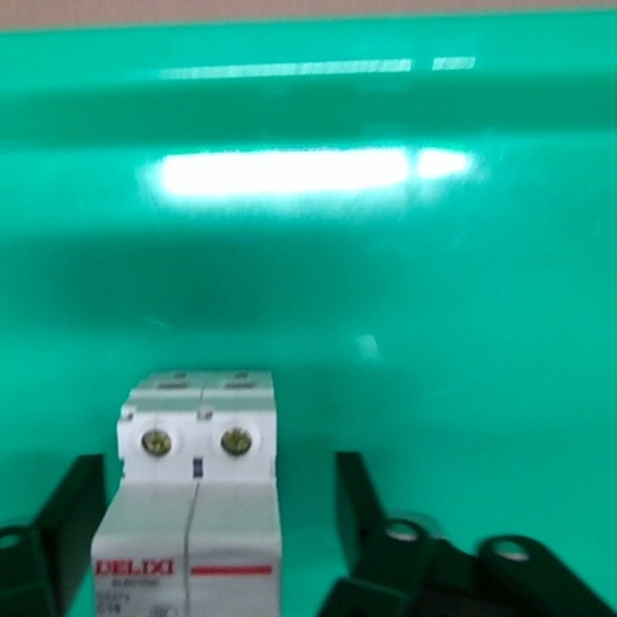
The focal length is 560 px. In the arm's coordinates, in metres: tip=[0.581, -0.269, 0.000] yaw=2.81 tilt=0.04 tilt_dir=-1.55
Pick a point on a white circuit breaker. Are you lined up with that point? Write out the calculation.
White circuit breaker: at (195, 495)
Spot straight below the gripper: (218, 476)
Error right in the image ~ -0.003 m
Error up in the image ~ 0.014 m (as if seen from straight overhead; perspective puts the point's pixel below the landing spot)
Image right, in the arm's axes = (cos(yaw), sin(yaw)) = (cos(2.81), sin(2.81)) = (-0.946, 0.326)
Image up, in the arm's axes = (-sin(yaw), cos(yaw)) = (-0.326, -0.946)
Move = error right * image right + error up * image up = -0.003 * (-0.946, 0.326) + 0.014 * (-0.326, -0.946) = (-0.002, -0.014) m
Target = tip + move = (0.581, -0.269) + (-0.002, -0.014) = (0.579, -0.283) m
Distance to move = sqrt((-0.002)**2 + (-0.014)**2) = 0.014 m
Lined up (within 0.02 m)? 0.014 < 0.02, so yes
